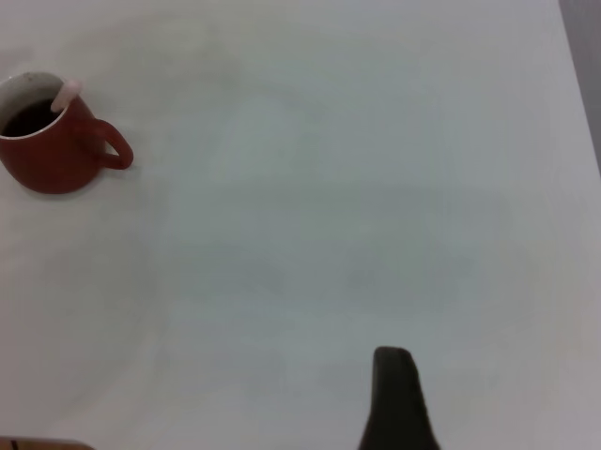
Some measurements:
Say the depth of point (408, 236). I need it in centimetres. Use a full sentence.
In this image, the depth of point (408, 236) is roughly 55.7 cm.
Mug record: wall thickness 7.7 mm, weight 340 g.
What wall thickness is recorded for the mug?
The recorded wall thickness is 7.7 mm.
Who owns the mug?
The photo can't tell me who owns the mug.
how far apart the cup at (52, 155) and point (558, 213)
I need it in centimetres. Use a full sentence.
The segment joining the cup at (52, 155) and point (558, 213) has a length of 48.7 cm.
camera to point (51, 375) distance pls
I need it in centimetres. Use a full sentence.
The range from the camera to point (51, 375) is 49.2 cm.
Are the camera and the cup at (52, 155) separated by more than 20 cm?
yes
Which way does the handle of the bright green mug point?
The mug is dark red, not bright green, and its handle points to the right.
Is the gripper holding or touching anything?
No, the gripper doesn't appear to be holding or touching anything.
